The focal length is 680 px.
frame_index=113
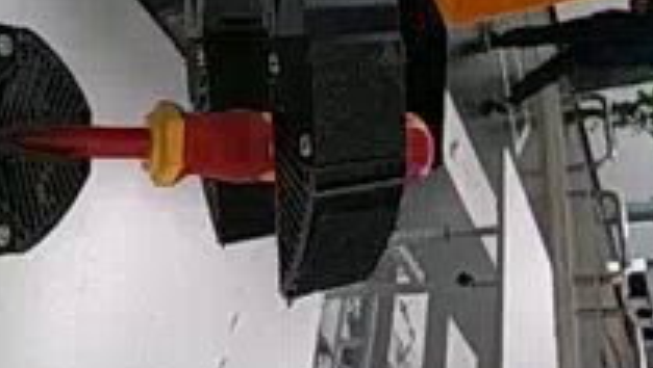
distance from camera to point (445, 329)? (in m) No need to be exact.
~3.5 metres.
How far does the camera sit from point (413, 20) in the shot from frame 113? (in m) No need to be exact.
~0.7 metres.
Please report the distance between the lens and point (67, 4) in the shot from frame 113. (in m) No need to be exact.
~0.4 metres.
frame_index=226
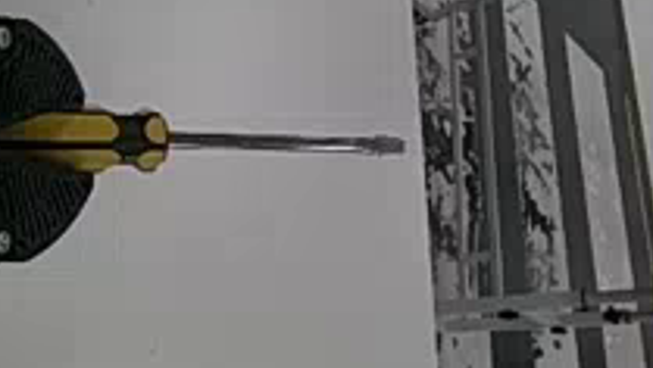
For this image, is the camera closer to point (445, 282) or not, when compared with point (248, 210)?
No.
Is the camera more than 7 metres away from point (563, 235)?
No.
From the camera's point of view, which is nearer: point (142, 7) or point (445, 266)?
Point (142, 7).
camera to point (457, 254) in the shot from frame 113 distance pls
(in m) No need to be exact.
~3.9 metres.
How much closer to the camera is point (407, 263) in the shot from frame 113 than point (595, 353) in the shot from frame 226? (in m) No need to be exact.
0.9 metres.
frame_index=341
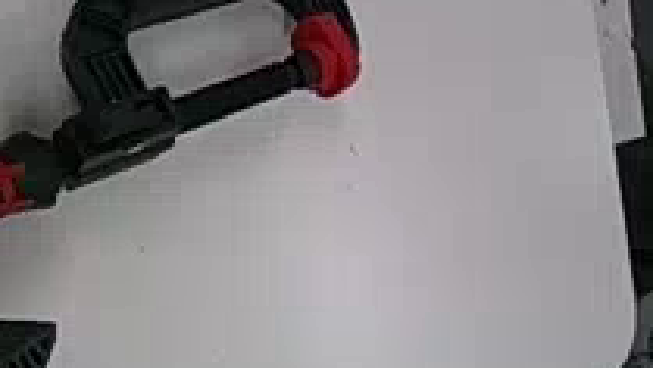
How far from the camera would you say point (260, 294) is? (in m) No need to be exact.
~0.3 metres.
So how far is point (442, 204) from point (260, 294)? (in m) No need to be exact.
~0.1 metres.
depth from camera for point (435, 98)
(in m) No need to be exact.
~0.3 metres.
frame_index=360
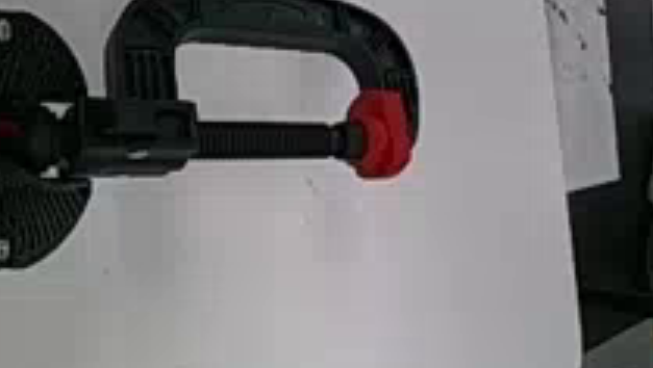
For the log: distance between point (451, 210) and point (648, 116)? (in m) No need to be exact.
~2.1 metres.
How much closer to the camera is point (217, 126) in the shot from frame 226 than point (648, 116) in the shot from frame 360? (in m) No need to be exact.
1.8 metres.
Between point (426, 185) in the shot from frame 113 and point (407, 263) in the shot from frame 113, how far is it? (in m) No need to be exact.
~1.7 metres.
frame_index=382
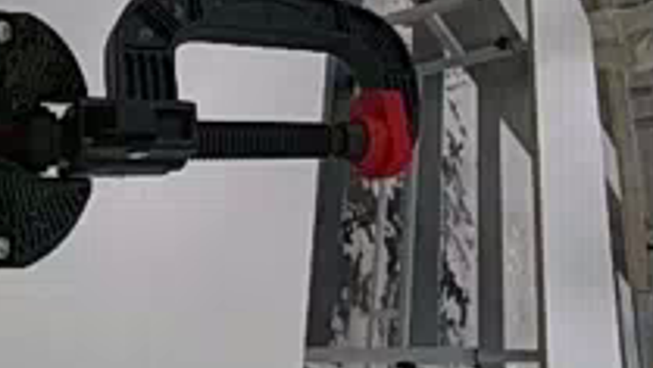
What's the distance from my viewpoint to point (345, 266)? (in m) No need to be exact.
~2.1 metres.
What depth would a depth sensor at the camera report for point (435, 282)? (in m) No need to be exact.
~2.7 metres.
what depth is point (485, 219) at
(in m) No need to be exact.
~3.2 metres.
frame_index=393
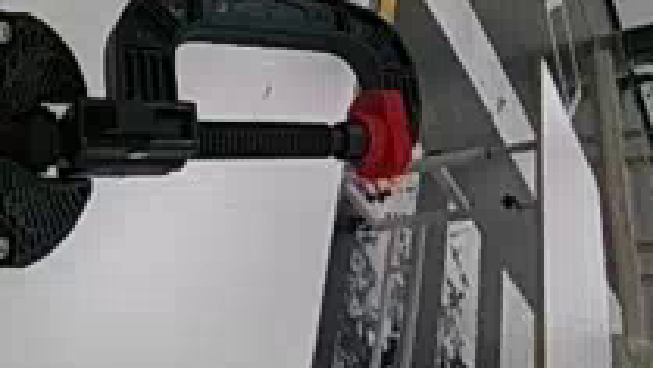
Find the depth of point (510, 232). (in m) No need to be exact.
~3.8 metres.
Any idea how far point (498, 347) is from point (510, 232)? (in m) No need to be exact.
~0.7 metres.
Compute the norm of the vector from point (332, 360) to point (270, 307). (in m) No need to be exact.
~1.6 metres.
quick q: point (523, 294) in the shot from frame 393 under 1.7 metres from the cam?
No.
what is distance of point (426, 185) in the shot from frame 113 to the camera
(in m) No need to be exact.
~3.6 metres.
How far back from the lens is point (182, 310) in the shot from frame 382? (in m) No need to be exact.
~0.5 metres.
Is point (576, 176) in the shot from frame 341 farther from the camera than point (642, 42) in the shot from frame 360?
No.
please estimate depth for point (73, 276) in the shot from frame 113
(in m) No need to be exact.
~0.4 metres.
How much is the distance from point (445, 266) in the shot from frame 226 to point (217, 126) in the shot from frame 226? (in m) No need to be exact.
~1.8 metres.
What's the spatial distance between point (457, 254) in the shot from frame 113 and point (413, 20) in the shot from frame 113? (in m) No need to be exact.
~3.4 metres.
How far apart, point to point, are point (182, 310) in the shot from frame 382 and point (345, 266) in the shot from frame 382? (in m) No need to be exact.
~1.7 metres.
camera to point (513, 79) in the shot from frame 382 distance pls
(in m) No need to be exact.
~3.9 metres.
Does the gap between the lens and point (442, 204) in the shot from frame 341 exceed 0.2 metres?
Yes.
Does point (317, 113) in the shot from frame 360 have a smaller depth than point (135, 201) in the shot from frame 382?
Yes.
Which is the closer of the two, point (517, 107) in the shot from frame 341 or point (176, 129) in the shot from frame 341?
Point (176, 129) in the shot from frame 341.
